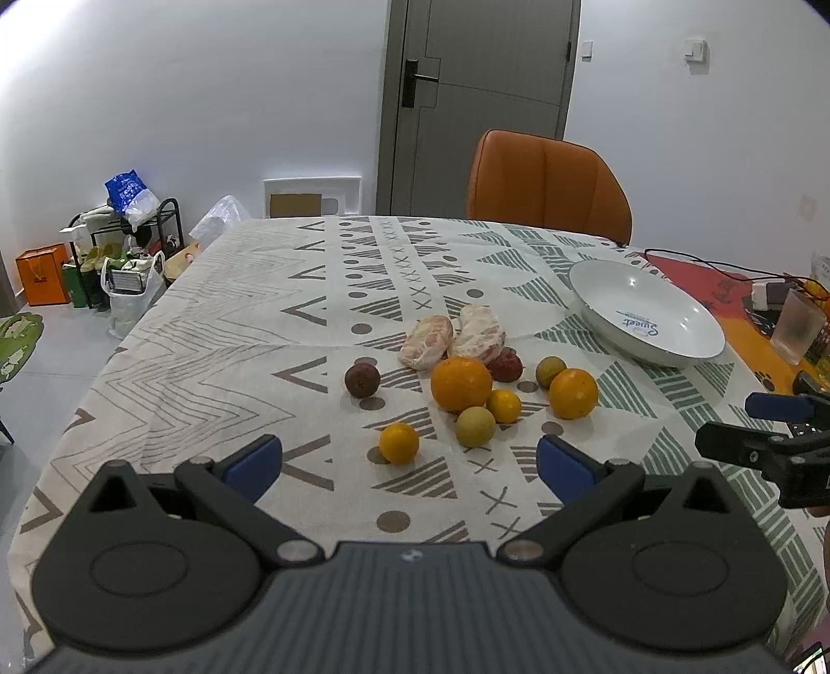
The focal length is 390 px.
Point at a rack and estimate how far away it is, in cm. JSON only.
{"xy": [178, 221], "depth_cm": 158.5}
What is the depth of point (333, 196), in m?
1.67
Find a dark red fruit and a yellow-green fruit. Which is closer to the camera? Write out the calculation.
Dark red fruit: pixel (362, 380), depth ≈ 27.1 cm
Yellow-green fruit: pixel (475, 426), depth ≈ 24.1 cm
Compare the depths: 24.1 < 27.1
Closer to the camera: yellow-green fruit
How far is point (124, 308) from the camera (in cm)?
136.8
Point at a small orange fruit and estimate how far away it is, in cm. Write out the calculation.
Pixel: (398, 442)
Edge pixels: (398, 422), (398, 465)
Size in the image = 465 − 422 = 43 px
Real size ≈ 2.6 cm
Depth = focal length × real size ÷ size in the image = 390 × 2.6 ÷ 43 = 23.6 cm
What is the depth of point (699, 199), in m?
0.88
